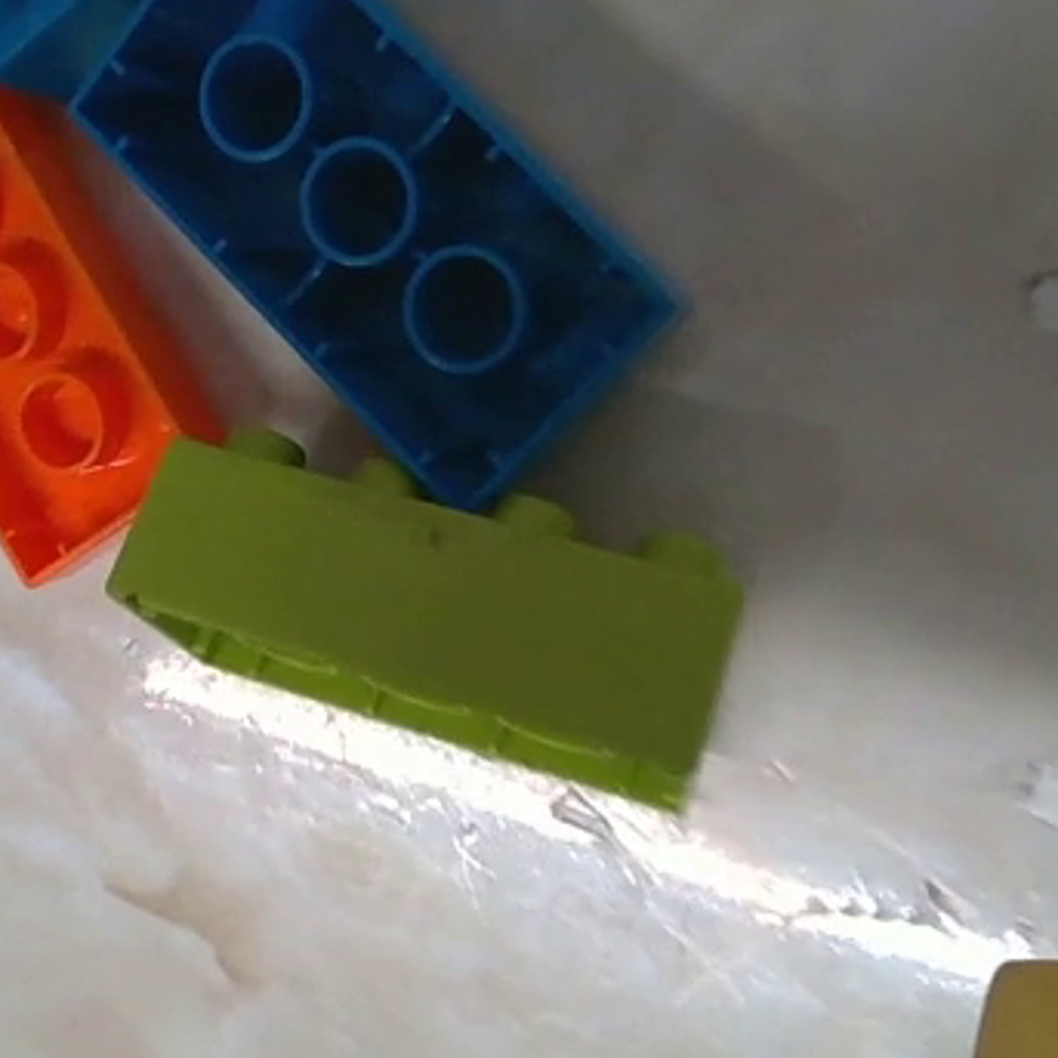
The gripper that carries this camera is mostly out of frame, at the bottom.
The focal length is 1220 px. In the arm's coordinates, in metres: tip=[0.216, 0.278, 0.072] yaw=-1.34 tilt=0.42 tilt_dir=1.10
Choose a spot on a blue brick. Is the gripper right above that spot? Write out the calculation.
Blue brick: pixel (279, 112)
Where the gripper would land: (585, 809)
Error right in the image ≈ -0.035 m
Error up in the image ≈ 0.077 m
Image right, in the arm's axes = (cos(yaw), sin(yaw)) = (cos(-1.34), sin(-1.34)) = (0.229, -0.973)
Image up, in the arm's axes = (-sin(yaw), cos(yaw)) = (0.973, 0.229)
Move = error right × image right + error up × image up = -0.035 × (0.229, -0.973) + 0.077 × (0.973, 0.229) = (0.067, 0.052) m
Target = tip + move = (0.216, 0.278) + (0.067, 0.052) = (0.283, 0.330) m
Distance to move = √(0.067² + 0.052²) = 0.085 m
Lined up (within 0.02 m)? 0.085 ≥ 0.02, so no
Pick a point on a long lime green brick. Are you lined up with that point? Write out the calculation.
Long lime green brick: pixel (532, 646)
Where the gripper would land: (585, 809)
Error right in the image ≈ -0.002 m
Error up in the image ≈ 0.023 m
Image right, in the arm's axes = (cos(yaw), sin(yaw)) = (cos(-1.34), sin(-1.34)) = (0.229, -0.973)
Image up, in the arm's axes = (-sin(yaw), cos(yaw)) = (0.973, 0.229)
Move = error right × image right + error up × image up = -0.002 × (0.229, -0.973) + 0.023 × (0.973, 0.229) = (0.022, 0.007) m
Target = tip + move = (0.216, 0.278) + (0.022, 0.007) = (0.238, 0.285) m
Distance to move = √(0.022² + 0.007²) = 0.023 m
Lined up (within 0.02 m)? 0.023 ≥ 0.02, so no
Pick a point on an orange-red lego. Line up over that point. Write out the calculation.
Orange-red lego: pixel (53, 384)
Where the gripper would land: (585, 809)
Error right in the image ≈ -0.071 m
Error up in the image ≈ 0.048 m
Image right, in the arm's axes = (cos(yaw), sin(yaw)) = (cos(-1.34), sin(-1.34)) = (0.229, -0.973)
Image up, in the arm's axes = (-sin(yaw), cos(yaw)) = (0.973, 0.229)
Move = error right × image right + error up × image up = -0.071 × (0.229, -0.973) + 0.048 × (0.973, 0.229) = (0.030, 0.080) m
Target = tip + move = (0.216, 0.278) + (0.030, 0.080) = (0.246, 0.358) m
Distance to move = √(0.030² + 0.080²) = 0.085 m
Lined up before moving (within 0.02 m)? 0.085 ≥ 0.02, so no
